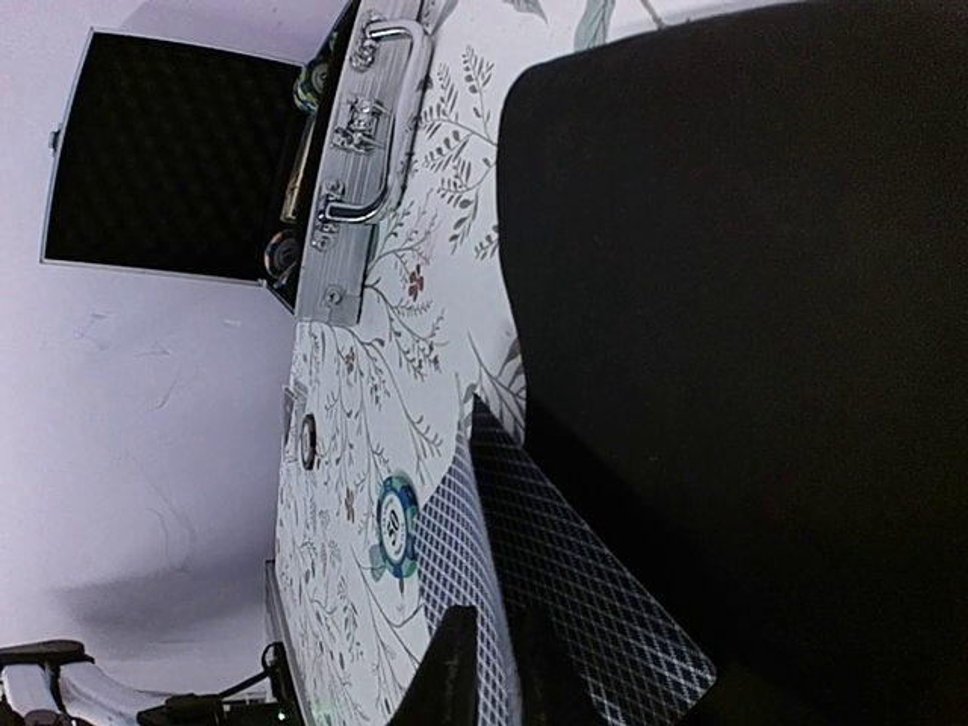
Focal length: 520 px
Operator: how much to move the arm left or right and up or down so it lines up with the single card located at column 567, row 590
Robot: right: 14 mm / up: 11 mm
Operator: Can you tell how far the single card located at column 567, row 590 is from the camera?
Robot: 88 mm
